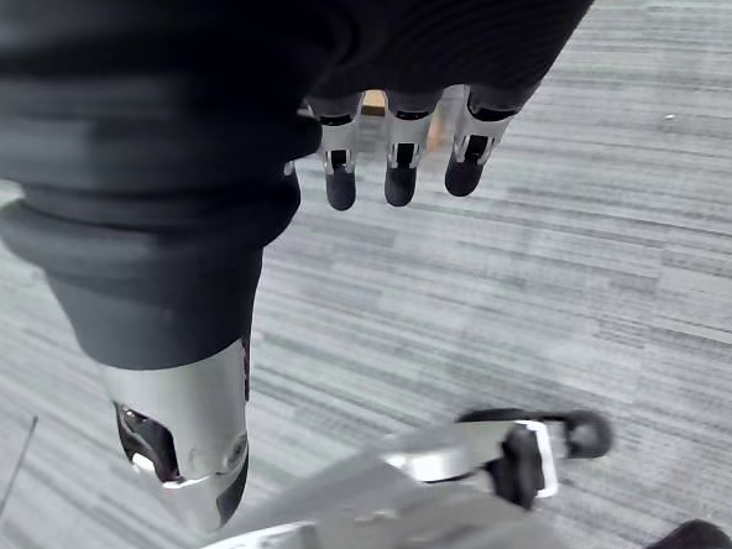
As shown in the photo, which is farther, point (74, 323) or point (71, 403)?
point (71, 403)

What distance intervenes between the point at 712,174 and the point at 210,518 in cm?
78.1

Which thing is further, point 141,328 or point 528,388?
point 528,388

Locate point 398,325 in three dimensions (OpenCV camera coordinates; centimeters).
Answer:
(5.5, 8.6, 62.7)

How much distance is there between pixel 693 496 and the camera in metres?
0.48

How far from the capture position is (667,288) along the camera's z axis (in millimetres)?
558

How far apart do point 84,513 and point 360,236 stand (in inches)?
29.38

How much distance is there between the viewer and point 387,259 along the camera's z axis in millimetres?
674

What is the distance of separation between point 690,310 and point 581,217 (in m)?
0.20

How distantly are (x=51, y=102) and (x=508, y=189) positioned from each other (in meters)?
0.69

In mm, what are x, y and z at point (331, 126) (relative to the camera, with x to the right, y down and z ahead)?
(-13, -56, 143)

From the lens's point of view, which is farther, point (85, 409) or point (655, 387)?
point (85, 409)

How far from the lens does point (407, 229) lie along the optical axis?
68.4cm

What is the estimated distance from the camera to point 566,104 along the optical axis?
2.233 feet

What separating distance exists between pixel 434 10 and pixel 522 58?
0.03 m

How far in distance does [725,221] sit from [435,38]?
0.71 metres

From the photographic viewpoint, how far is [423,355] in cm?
60.5

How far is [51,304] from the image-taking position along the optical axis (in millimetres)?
833

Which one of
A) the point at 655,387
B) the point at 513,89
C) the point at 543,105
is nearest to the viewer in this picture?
the point at 513,89

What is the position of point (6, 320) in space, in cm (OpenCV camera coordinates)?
(-87.7, 11.3, 85.3)

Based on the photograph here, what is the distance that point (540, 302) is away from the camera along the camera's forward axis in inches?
23.26

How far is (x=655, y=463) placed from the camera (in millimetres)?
503

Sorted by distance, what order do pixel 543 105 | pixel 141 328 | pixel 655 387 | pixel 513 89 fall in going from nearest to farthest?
pixel 141 328 < pixel 513 89 < pixel 655 387 < pixel 543 105
